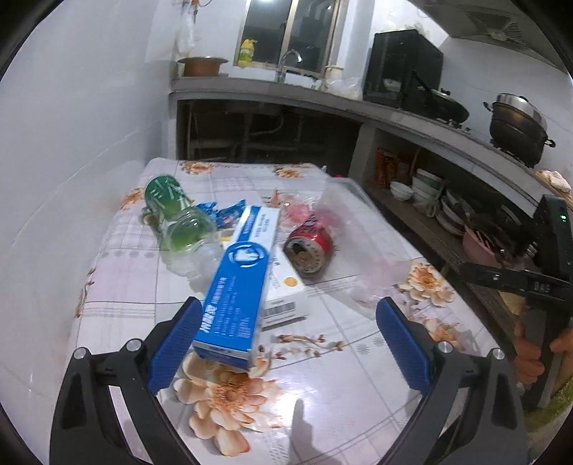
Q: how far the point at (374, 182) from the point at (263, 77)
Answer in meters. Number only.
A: 1.051
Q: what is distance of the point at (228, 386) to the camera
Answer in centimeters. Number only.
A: 15.7
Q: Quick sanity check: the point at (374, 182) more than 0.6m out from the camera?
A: yes
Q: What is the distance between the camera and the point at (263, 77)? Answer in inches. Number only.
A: 47.9
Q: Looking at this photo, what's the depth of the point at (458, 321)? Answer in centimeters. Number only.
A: 24.5
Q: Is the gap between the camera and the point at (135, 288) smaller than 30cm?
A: yes
